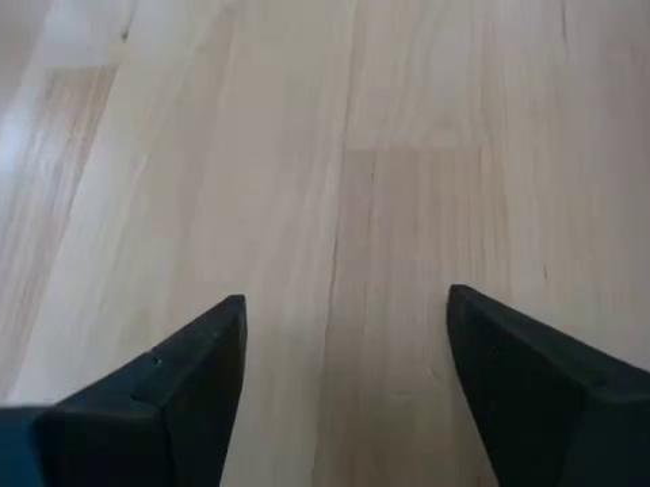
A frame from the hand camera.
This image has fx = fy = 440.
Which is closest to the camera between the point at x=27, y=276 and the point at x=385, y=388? the point at x=385, y=388
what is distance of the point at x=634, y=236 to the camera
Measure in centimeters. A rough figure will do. 11 centimetres
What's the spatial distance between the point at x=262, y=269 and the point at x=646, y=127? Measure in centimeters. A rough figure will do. 11 centimetres
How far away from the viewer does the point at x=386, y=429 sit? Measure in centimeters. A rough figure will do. 10 centimetres
